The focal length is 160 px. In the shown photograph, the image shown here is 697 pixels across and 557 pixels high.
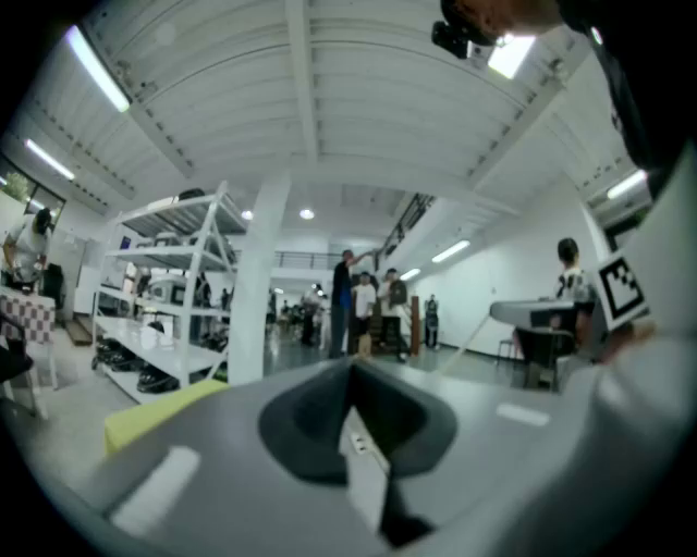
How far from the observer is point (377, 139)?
4.781ft

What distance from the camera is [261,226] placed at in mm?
1392

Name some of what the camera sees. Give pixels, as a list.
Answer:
- yellow cloth [153,417]

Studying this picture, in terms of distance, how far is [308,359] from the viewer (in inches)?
104.79

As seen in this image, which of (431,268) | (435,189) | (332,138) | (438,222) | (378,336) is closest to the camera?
(332,138)

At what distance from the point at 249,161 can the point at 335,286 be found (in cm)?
210.1

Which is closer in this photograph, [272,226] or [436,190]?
[272,226]

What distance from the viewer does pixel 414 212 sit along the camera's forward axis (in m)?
4.129

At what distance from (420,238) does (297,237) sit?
610.6 centimetres

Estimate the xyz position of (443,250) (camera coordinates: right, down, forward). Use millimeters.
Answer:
(2377, -724, 3787)

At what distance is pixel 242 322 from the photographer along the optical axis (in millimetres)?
1199

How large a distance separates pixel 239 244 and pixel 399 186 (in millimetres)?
6238

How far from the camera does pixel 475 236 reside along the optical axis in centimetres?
338.7

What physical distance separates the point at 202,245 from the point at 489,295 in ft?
15.000

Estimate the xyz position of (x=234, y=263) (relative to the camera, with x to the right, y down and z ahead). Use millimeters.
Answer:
(-1079, -147, 1361)

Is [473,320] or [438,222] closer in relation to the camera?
[438,222]

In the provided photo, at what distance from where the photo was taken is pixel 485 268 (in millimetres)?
3101

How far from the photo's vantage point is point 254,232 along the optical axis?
4.491ft
